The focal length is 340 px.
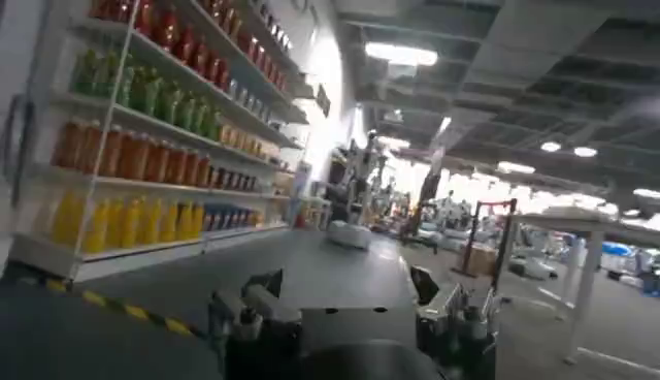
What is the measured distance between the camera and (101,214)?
4.873 ft

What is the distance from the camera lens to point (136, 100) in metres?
1.54

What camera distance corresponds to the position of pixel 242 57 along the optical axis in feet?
7.56

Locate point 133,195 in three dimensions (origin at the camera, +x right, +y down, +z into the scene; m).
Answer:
(-1.037, -0.005, 1.753)

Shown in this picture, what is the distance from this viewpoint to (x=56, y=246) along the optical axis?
4.498 feet

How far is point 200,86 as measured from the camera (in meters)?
1.97

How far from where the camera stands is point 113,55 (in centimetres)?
144.2

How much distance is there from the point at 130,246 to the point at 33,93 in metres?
0.76

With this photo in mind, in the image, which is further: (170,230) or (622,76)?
(622,76)

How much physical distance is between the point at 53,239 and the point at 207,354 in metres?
0.93

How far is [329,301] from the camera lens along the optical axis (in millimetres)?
2029

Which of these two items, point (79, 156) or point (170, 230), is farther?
point (170, 230)

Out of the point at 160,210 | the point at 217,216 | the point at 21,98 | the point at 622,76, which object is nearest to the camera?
the point at 21,98

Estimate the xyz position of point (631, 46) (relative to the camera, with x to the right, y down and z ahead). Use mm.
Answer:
(3870, -1942, 4403)

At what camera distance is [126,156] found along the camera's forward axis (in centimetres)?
159.9

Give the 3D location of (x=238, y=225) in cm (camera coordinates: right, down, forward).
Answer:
(-88.5, 26.7, 316.8)

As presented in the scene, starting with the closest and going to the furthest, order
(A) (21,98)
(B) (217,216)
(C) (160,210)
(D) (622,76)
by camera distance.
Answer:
(A) (21,98) → (C) (160,210) → (B) (217,216) → (D) (622,76)

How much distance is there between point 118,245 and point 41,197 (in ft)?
1.18

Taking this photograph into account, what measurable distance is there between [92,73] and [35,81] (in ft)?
0.65

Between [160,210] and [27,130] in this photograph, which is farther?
[160,210]

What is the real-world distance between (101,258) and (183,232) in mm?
634

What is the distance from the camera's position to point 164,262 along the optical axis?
1.96m

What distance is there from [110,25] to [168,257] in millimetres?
1244
